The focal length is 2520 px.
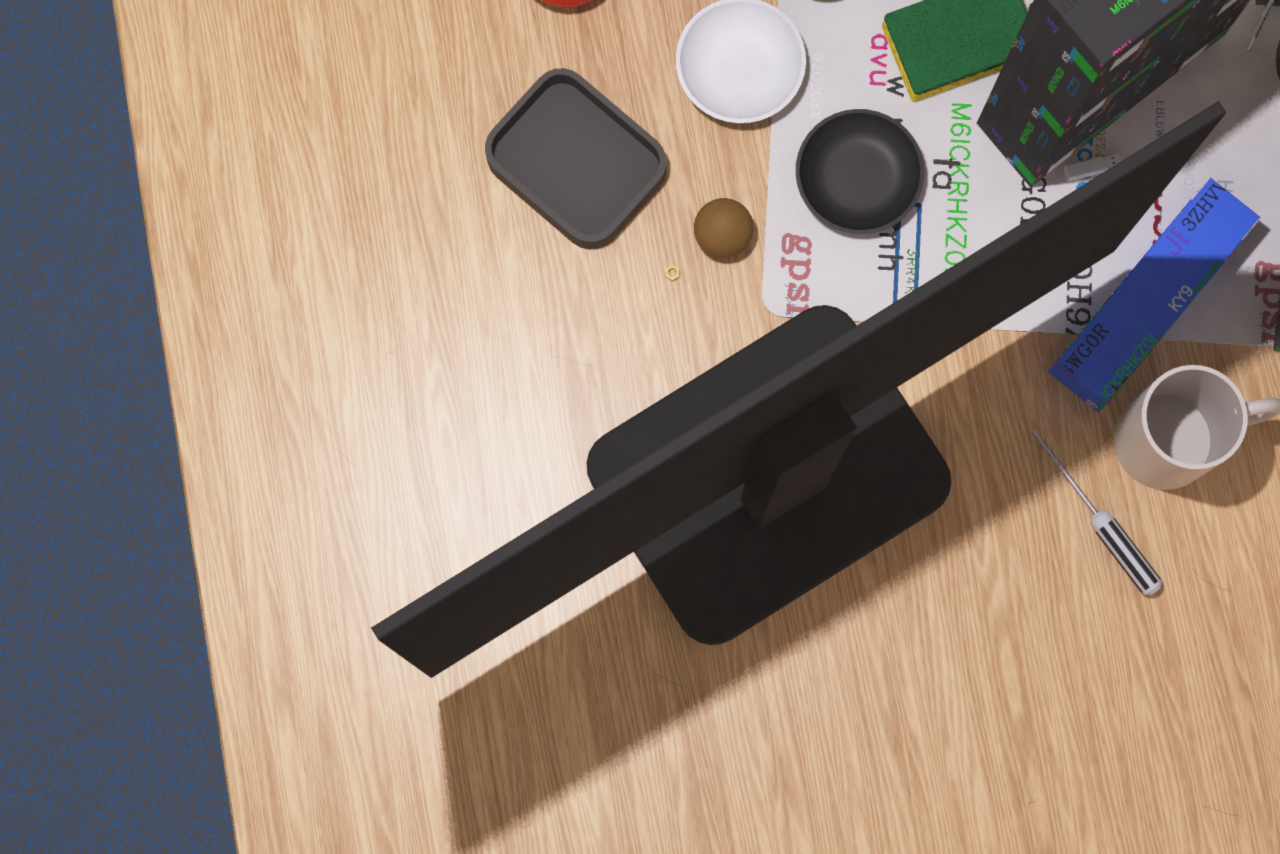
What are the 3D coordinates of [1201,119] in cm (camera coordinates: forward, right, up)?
(138.7, 30.9, 16.9)

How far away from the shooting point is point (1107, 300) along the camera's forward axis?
5.775 feet

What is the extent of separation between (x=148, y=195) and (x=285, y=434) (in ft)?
0.665

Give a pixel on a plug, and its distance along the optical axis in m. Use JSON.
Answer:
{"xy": [1090, 167], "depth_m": 1.804}

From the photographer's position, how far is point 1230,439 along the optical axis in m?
1.714

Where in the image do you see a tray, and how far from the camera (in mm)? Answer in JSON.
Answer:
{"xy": [576, 158], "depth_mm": 1818}

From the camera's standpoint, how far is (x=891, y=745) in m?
1.753

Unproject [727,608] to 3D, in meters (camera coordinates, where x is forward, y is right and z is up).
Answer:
(1.756, 0.061, -0.127)

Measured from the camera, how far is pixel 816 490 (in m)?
1.744

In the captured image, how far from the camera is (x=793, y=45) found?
1814 millimetres

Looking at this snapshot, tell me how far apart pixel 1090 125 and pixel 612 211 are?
1.125 feet

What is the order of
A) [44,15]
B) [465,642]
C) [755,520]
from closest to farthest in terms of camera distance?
[465,642]
[755,520]
[44,15]

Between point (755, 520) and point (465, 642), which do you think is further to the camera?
point (755, 520)

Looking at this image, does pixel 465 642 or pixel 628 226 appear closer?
pixel 465 642

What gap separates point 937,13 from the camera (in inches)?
71.24

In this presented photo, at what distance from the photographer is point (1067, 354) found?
175.4 cm

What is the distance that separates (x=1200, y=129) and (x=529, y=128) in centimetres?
58.4

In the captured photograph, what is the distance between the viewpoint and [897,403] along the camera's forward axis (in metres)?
1.779

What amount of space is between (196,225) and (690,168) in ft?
1.176
